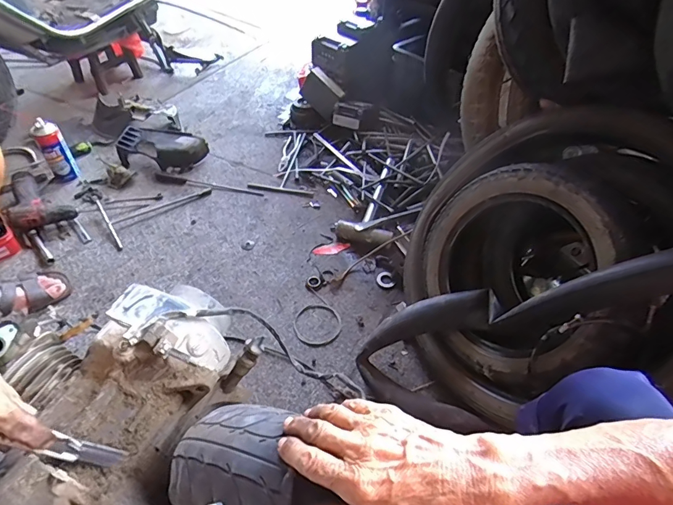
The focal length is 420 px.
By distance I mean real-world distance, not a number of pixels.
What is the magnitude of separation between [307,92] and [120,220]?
0.760 meters

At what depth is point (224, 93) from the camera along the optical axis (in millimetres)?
1691

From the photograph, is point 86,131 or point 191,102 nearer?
point 86,131

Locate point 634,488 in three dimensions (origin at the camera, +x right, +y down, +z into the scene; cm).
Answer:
(19.8, 15.7, 27.9)

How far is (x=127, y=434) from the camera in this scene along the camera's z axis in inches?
18.65

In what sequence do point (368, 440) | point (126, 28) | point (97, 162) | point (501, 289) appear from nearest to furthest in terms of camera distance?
point (368, 440) → point (501, 289) → point (97, 162) → point (126, 28)

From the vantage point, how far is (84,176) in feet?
4.043

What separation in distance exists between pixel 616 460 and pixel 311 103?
140.9 centimetres

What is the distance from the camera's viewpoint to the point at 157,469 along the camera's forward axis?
1.618 ft

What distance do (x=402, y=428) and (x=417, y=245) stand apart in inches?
25.00

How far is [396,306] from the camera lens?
3.119 feet

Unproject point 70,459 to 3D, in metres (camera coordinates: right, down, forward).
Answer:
(-0.273, 0.212, 0.432)

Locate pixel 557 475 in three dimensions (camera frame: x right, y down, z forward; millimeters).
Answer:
(147, 148, 279)

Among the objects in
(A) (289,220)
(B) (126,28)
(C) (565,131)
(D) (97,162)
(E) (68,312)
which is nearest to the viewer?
(C) (565,131)

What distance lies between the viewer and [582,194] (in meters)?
0.643

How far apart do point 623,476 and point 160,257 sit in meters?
0.994

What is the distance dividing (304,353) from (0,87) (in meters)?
1.169

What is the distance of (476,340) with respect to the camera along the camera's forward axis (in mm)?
769

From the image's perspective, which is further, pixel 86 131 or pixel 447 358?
pixel 86 131

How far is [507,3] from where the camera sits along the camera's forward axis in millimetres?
721

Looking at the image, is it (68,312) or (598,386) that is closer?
(598,386)

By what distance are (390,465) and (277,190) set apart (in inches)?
41.00

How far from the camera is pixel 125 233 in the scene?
3.579 feet
